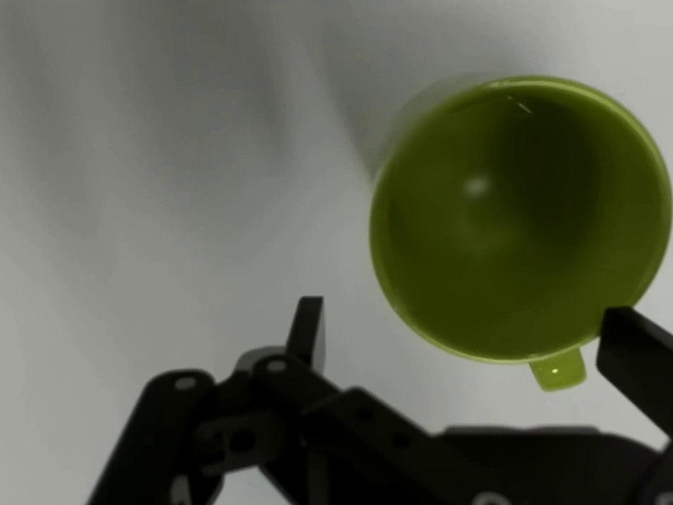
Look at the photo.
> Quick one: depth of the mug located at (513,224)? Don't guess: give "null" if it isn't shown.
roughly 9.2 inches
> what is distance of the spot at pixel (658,111) to the camera
roughly 8.5 inches
